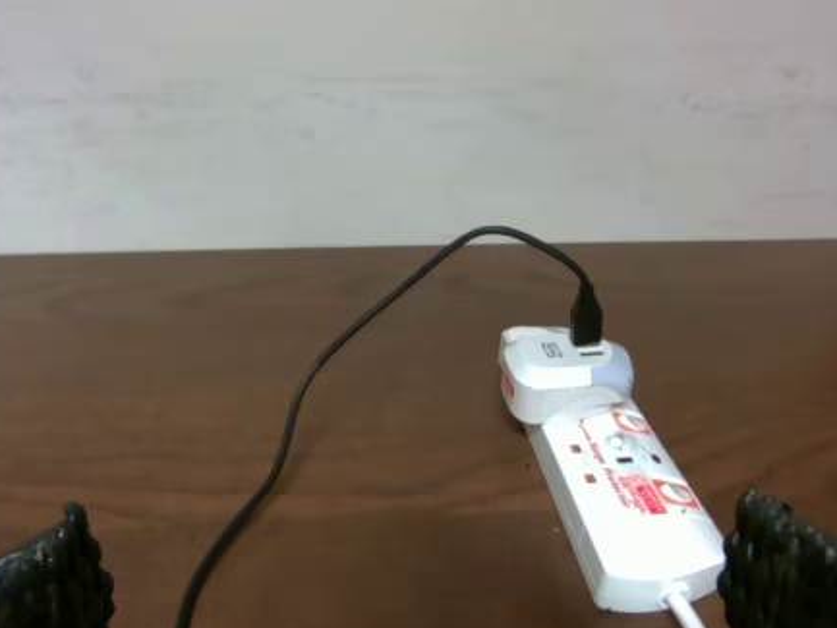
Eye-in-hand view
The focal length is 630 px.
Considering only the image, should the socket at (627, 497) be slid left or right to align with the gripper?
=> left
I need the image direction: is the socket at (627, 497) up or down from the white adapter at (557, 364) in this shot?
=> down
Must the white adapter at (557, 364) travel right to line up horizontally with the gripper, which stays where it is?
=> no
